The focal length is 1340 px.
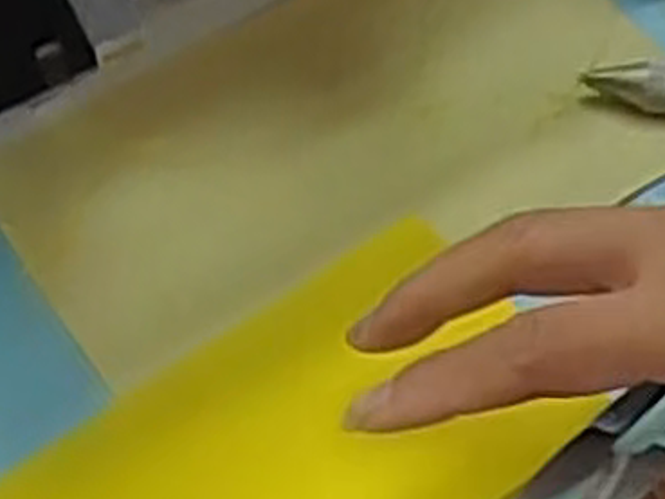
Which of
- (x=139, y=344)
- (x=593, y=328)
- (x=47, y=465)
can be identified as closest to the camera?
(x=593, y=328)

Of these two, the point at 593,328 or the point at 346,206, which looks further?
the point at 346,206

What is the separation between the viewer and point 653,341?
25.1cm

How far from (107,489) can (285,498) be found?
0.136ft

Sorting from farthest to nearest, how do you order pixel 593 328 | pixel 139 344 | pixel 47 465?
pixel 139 344 > pixel 47 465 > pixel 593 328

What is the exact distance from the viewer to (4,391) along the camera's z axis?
349 mm

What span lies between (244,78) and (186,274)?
0.061 meters

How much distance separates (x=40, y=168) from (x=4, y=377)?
0.197ft

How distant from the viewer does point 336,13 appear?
400mm

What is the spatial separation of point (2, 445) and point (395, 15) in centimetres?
17.1

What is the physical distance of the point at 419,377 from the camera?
280mm

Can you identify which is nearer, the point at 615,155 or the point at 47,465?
the point at 47,465

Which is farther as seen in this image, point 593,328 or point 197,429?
point 197,429

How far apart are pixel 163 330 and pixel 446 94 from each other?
0.109 metres

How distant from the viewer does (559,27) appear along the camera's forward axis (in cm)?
41.2

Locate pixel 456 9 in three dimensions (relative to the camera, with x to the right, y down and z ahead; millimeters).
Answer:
(38, -74, 411)

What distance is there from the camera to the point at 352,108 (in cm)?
39.1

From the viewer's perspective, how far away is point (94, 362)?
1.161 ft

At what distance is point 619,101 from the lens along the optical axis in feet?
1.278

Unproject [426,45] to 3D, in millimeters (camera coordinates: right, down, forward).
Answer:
(29, -62, 405)

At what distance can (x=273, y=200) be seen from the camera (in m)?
0.380

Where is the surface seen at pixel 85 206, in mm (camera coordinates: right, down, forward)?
(-67, -12, 373)

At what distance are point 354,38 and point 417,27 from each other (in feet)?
0.069
